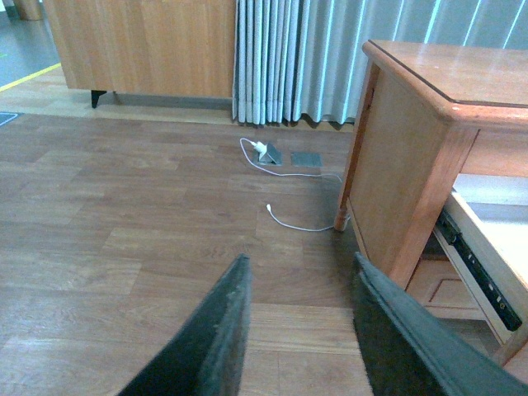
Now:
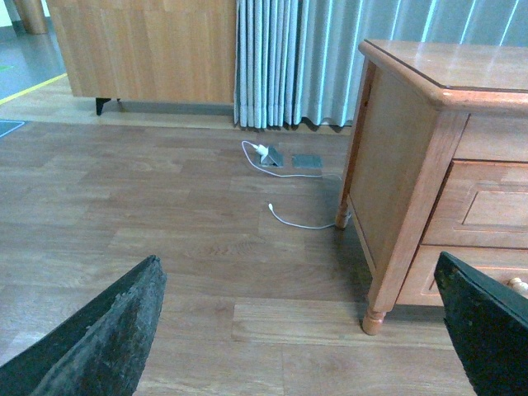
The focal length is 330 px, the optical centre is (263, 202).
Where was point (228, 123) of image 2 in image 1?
[227, 118]
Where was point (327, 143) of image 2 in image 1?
[327, 141]
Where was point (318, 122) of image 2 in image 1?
[317, 119]
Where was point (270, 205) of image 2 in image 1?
[268, 206]
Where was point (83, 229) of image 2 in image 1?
[77, 229]
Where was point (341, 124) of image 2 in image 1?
[341, 121]
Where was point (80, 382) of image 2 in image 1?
on the gripper
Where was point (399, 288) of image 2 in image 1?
hidden
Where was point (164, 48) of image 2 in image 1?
[161, 40]
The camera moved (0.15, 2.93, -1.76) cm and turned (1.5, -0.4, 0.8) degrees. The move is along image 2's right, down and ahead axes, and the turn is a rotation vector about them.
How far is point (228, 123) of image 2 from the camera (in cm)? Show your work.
Same point in image 1: (227, 118)
Lens distortion: small
Without the rotation = (227, 118) rotated by (-1.5, 0.4, -0.8) degrees = (228, 128)
Parallax in y = 128 - 123 = 5 px, too small to triangulate
Depth by eye: about 166.8 cm
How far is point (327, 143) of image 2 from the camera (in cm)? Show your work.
Same point in image 1: (327, 141)
Lens distortion: small
Without the rotation = (327, 141) rotated by (-1.5, 0.4, -0.8) degrees = (328, 149)
Parallax in y = 149 - 143 = 6 px, too small to triangulate
Depth by eye: about 150.9 cm
